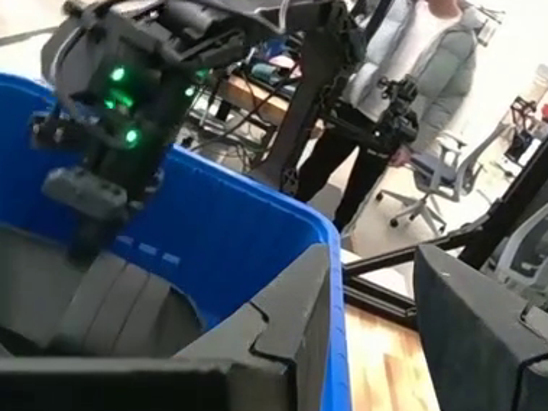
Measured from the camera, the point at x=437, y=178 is 3.212 m away.
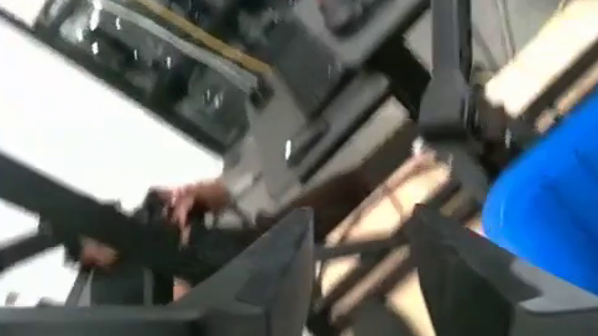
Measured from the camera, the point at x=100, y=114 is 3.218 m away.
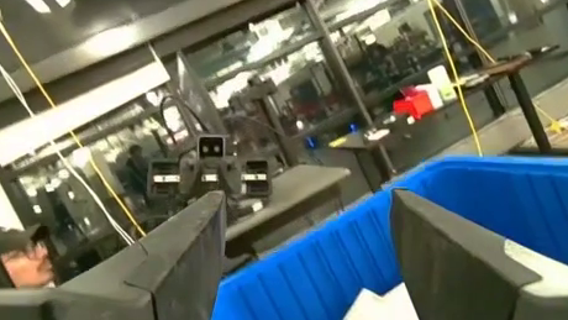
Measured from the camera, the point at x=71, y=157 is 3.517 m away.
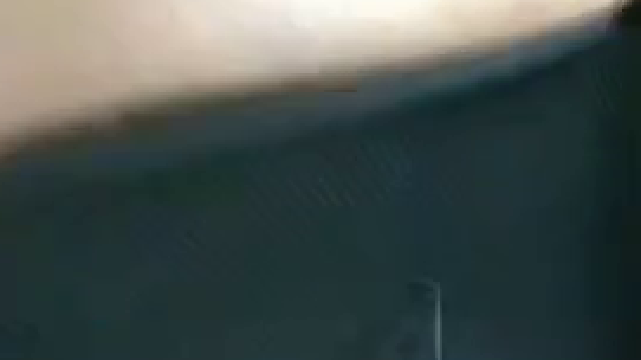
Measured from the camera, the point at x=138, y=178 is 0.130 m away.
